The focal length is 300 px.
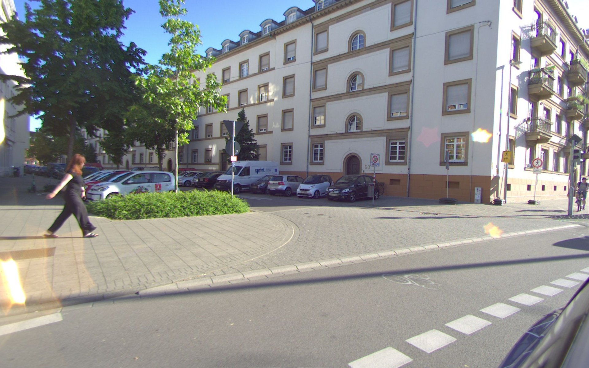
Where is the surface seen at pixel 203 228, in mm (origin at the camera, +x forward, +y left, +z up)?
(7970, 2287, -1211)

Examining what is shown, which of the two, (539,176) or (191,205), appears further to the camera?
(539,176)

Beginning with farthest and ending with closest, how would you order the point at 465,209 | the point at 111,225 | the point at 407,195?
1. the point at 407,195
2. the point at 465,209
3. the point at 111,225

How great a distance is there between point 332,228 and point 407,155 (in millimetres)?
14620

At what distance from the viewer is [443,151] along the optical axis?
64.9ft

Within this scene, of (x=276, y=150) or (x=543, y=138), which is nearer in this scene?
(x=543, y=138)

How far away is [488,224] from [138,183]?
13.4 metres

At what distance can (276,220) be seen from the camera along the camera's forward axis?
9.85 meters

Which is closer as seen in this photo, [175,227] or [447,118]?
[175,227]

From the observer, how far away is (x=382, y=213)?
40.9 feet

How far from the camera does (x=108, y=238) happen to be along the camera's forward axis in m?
6.56

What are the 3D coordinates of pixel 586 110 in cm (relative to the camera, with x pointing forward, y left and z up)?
(2830, -2747, 627)

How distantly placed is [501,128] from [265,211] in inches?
612

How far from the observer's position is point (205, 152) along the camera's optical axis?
40214mm

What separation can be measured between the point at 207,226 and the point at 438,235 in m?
6.21

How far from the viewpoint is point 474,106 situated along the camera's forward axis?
18.5m

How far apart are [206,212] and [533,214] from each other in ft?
45.3

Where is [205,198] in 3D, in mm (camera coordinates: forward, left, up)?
(11123, 3105, -623)

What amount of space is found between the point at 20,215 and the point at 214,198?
564 cm

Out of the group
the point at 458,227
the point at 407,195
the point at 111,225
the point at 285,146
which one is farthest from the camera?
the point at 285,146

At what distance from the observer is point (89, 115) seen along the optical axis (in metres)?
20.0

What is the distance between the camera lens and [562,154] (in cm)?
2708

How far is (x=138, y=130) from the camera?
120 ft
